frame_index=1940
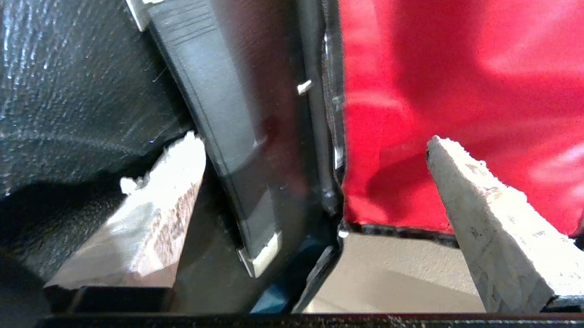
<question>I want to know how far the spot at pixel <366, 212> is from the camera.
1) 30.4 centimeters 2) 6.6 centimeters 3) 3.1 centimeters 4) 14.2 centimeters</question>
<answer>1) 30.4 centimeters</answer>
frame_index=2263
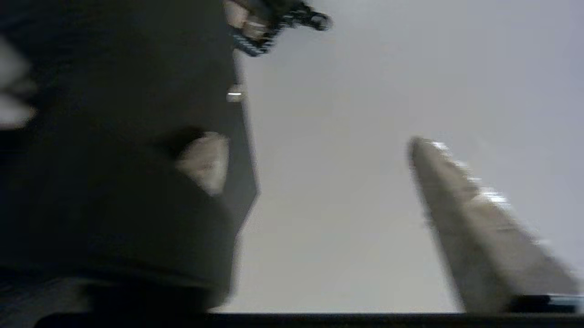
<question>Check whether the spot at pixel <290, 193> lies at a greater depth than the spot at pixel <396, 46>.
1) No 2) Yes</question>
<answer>2) Yes</answer>
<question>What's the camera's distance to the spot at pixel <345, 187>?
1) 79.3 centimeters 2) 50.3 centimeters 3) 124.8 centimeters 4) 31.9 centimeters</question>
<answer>4) 31.9 centimeters</answer>
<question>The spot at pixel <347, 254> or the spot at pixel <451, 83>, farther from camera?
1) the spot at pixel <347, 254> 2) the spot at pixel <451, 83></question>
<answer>1) the spot at pixel <347, 254></answer>
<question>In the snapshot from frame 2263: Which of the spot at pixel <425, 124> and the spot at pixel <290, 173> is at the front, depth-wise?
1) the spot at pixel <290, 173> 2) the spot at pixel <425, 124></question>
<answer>2) the spot at pixel <425, 124></answer>
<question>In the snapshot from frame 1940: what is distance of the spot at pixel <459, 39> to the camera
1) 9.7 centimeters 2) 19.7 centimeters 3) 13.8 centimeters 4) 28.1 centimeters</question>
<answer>2) 19.7 centimeters</answer>
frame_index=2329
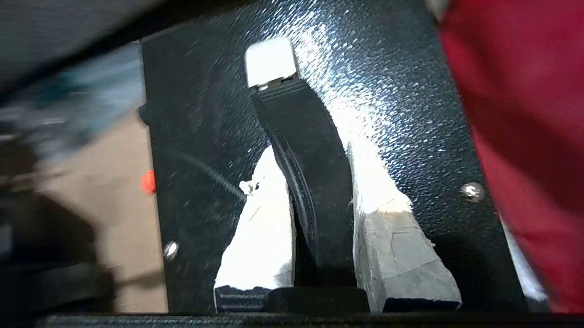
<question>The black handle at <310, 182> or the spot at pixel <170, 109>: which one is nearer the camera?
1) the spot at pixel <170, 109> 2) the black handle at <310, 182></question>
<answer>2) the black handle at <310, 182></answer>
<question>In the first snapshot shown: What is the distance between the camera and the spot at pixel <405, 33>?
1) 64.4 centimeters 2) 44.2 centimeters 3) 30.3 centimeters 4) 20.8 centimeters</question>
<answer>4) 20.8 centimeters</answer>
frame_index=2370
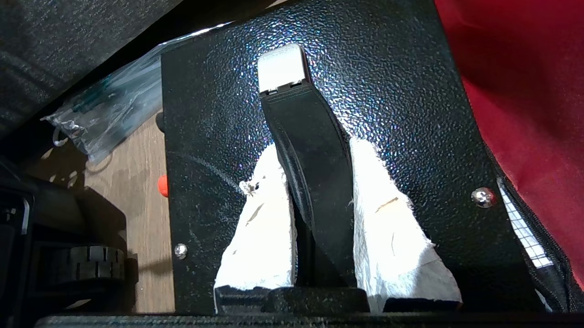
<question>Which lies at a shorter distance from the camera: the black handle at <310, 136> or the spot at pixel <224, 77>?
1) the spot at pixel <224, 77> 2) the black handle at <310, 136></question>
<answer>2) the black handle at <310, 136></answer>
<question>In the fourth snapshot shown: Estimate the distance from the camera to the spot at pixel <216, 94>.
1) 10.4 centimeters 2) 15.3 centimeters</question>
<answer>2) 15.3 centimeters</answer>
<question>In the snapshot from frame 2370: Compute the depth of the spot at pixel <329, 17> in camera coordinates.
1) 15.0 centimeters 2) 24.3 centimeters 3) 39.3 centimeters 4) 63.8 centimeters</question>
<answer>1) 15.0 centimeters</answer>
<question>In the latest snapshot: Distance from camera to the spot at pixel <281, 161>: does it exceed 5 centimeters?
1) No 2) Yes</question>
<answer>2) Yes</answer>
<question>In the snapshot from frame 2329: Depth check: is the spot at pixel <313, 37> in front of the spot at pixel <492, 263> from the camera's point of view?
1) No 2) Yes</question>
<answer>1) No</answer>
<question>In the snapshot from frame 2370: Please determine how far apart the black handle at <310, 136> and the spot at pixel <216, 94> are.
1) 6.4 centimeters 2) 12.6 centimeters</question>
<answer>1) 6.4 centimeters</answer>
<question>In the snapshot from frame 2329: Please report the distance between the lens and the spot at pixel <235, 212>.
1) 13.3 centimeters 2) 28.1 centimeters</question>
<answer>1) 13.3 centimeters</answer>
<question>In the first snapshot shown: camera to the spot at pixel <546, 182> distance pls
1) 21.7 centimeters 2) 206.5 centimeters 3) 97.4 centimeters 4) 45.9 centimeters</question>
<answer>1) 21.7 centimeters</answer>
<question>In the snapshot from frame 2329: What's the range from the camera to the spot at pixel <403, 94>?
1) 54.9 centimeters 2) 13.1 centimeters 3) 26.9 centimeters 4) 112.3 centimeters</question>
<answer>2) 13.1 centimeters</answer>
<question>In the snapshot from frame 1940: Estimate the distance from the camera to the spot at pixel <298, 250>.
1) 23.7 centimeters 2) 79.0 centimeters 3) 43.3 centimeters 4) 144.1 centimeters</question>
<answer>1) 23.7 centimeters</answer>
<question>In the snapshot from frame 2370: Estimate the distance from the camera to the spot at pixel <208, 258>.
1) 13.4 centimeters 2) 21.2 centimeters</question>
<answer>1) 13.4 centimeters</answer>
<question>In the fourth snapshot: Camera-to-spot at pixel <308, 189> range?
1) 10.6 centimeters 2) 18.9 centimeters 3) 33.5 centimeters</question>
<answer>1) 10.6 centimeters</answer>
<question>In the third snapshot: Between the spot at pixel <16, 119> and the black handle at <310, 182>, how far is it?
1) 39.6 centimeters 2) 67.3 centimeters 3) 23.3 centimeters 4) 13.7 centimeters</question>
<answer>2) 67.3 centimeters</answer>
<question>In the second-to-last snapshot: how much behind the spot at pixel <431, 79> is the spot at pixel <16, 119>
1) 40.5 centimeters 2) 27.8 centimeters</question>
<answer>1) 40.5 centimeters</answer>
